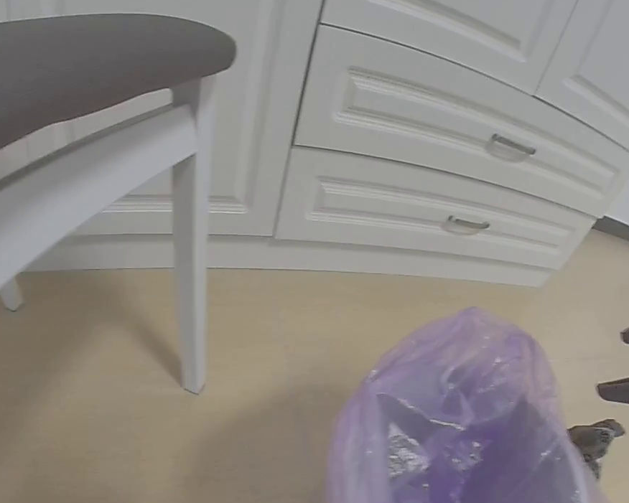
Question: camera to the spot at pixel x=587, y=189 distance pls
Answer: roughly 78.2 centimeters

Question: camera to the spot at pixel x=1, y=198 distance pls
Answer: roughly 13.4 centimeters

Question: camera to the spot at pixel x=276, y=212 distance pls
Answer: roughly 67.2 centimeters

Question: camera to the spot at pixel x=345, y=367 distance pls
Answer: roughly 59.3 centimeters

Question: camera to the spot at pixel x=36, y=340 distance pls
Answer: roughly 49.3 centimeters

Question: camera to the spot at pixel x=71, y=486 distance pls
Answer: roughly 33.2 centimeters

